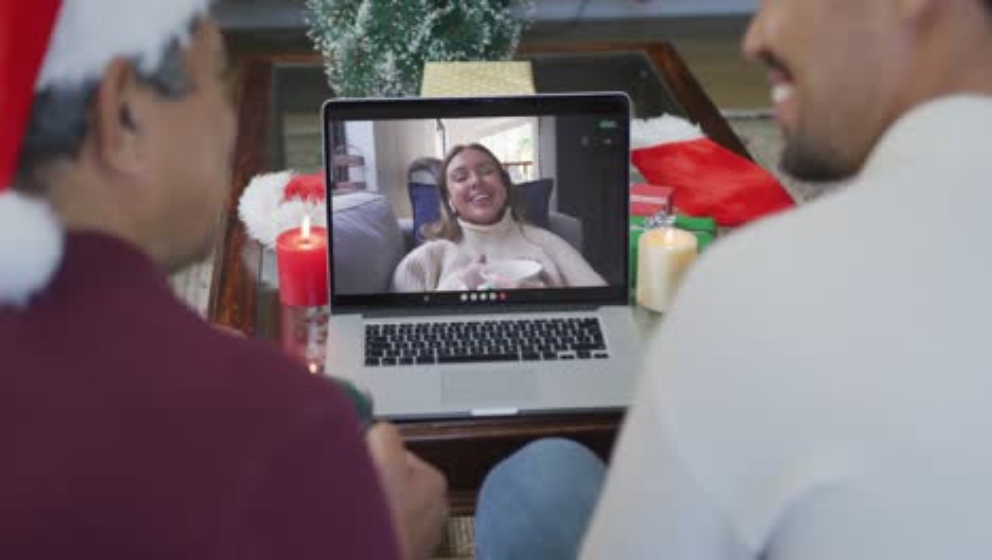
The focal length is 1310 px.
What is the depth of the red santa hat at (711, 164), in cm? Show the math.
Endpoints: (633, 118), (780, 211)
True span ~ 23.6 cm
Apparent span = sqrt((780 - 633)**2 + (211 - 118)**2) = 174 px
Depth = focal length * true span / apparent span = 1310 * 23.6 / 174 = 177.7 cm
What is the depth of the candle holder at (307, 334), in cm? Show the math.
Endpoints: (312, 305), (312, 372)
True span ~ 7.2 cm
Apparent span = 372 - 305 = 67 px
Depth = focal length * true span / apparent span = 1310 * 7.2 / 67 = 140.8 cm
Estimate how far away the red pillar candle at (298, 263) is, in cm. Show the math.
Endpoints: (304, 219), (305, 307)
True span ~ 9.9 cm
Apparent span = sqrt((305 - 304)**2 + (307 - 219)**2) = 88 px
Depth = focal length * true span / apparent span = 1310 * 9.9 / 88 = 147.4 cm
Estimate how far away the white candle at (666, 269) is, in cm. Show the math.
Endpoints: (660, 226), (660, 313)
True span ~ 9.6 cm
Apparent span = 313 - 226 = 87 px
Depth = focal length * true span / apparent span = 1310 * 9.6 / 87 = 144.6 cm
